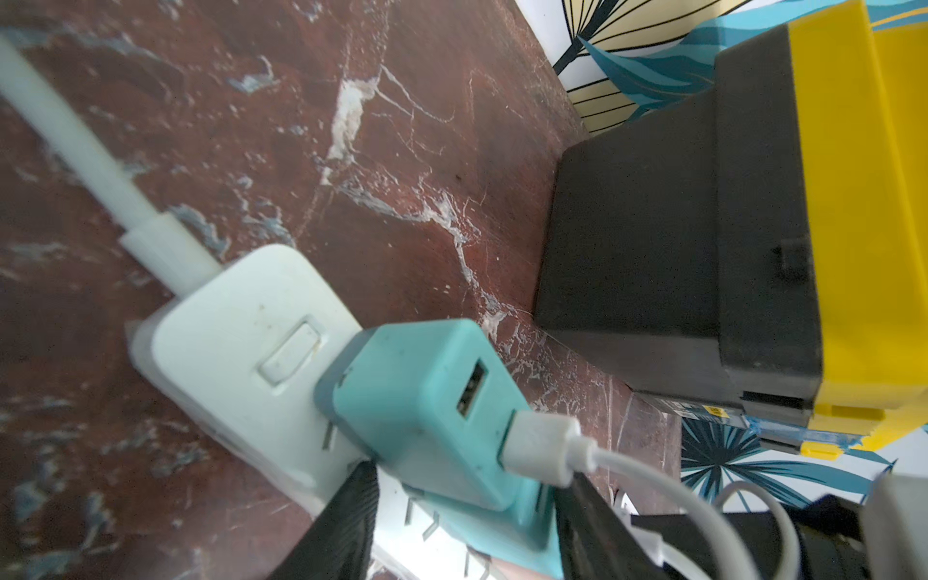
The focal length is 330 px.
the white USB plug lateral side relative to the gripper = Right.
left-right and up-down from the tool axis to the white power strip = Left by 5.0 cm, up by 5.0 cm.
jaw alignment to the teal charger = Left by 0.9 cm, up by 4.0 cm.
